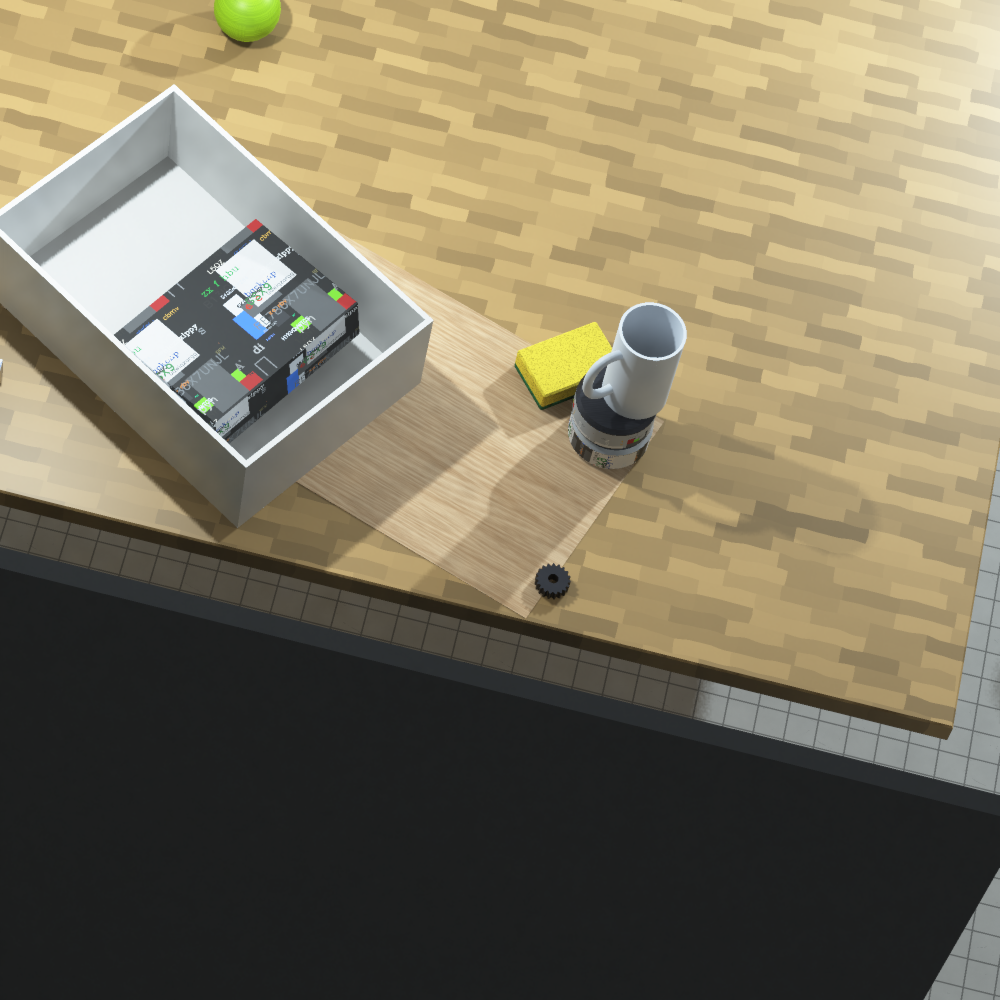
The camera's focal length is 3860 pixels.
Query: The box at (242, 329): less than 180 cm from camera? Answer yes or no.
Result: No.
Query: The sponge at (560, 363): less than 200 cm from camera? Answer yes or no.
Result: No.
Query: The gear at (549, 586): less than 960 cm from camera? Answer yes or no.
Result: Yes.
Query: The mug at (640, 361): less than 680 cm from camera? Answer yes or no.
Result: Yes.
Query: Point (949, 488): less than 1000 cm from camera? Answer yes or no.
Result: Yes.
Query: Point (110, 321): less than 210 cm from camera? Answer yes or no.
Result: No.
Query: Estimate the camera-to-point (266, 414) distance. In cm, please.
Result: 393 cm.
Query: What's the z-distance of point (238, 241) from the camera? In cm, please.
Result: 393 cm.
